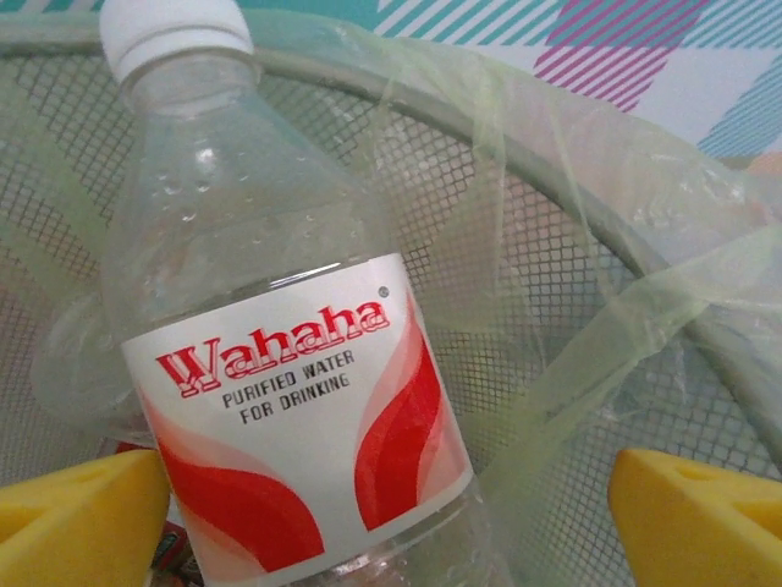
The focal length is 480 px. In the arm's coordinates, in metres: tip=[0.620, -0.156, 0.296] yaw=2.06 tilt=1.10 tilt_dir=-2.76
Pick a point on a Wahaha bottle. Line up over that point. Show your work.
Wahaha bottle: at (293, 405)
Spot straight below the gripper: (388, 476)
Gap right in the picture ≈ -0.019 m
Gap up in the picture ≈ 0.008 m
Picture right, in the arm's axes = (cos(yaw), sin(yaw)) = (cos(2.06), sin(2.06)) = (-0.470, 0.883)
Picture up, in the arm's axes = (-sin(yaw), cos(yaw)) = (-0.883, -0.470)
Move = gap right × picture right + gap up × picture up = -0.019 × (-0.470, 0.883) + 0.008 × (-0.883, -0.470) = (0.002, -0.021) m
New position = tip + move = (0.620, -0.156) + (0.002, -0.021) = (0.622, -0.177) m
Length of the move = √(0.002² + (-0.021)²) = 0.021 m
Already lined up (within 0.02 m)? 0.021 ≥ 0.02, so no
